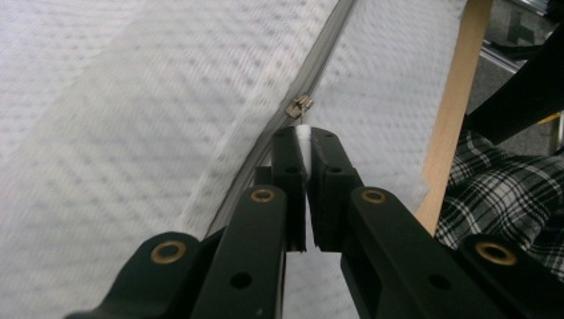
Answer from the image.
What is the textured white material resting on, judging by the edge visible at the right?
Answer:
A wooden surface
Please report the distance between the lens and pixel (32, 134).
Answer:
5.1 inches
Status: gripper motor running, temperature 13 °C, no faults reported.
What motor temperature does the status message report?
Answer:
13 °C
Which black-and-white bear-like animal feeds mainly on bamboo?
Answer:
The giant panda
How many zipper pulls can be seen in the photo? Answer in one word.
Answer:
One
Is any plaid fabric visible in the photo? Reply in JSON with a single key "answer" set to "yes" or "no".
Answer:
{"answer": "yes"}
